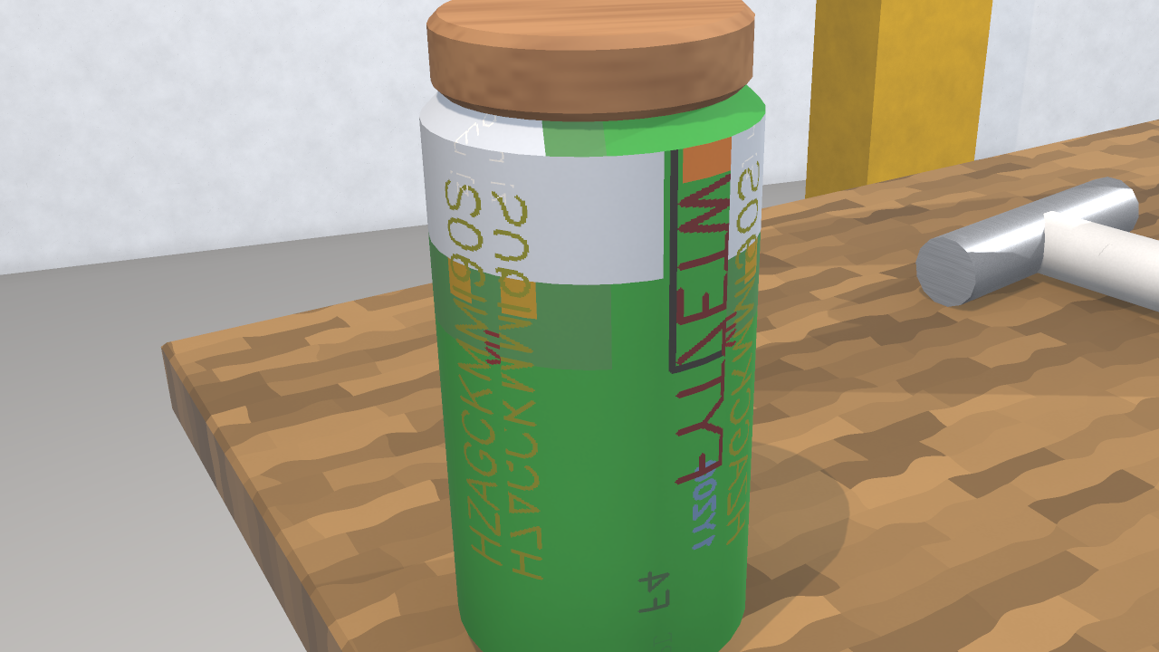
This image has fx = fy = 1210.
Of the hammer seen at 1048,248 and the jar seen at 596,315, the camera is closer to the jar.
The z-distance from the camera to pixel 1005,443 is 363 mm.
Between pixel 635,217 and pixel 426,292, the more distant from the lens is pixel 426,292.
